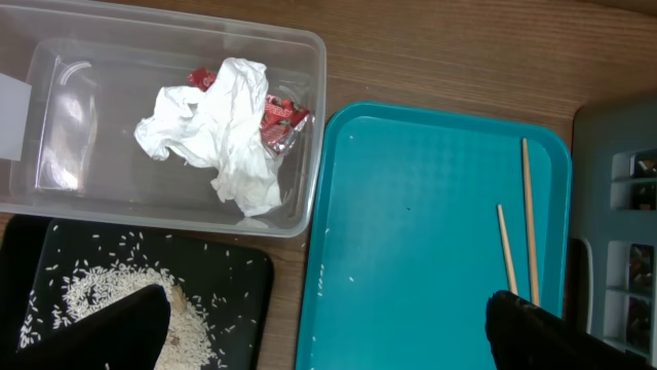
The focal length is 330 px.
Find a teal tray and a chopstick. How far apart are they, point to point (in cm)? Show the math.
Teal tray: pixel (421, 170), depth ≈ 40.2 cm
Chopstick: pixel (500, 212), depth ≈ 40.4 cm
Difference across the image ≈ 11.0 cm
Depth difference = 40.4 - 40.2 = 0.2 cm
Distance = sqrt(difference across the image^2 + depth difference^2) = sqrt(11.0^2 + 0.2^2) = 11.0 cm
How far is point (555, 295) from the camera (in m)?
0.395
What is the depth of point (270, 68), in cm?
38.5
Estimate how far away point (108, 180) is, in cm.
37.6
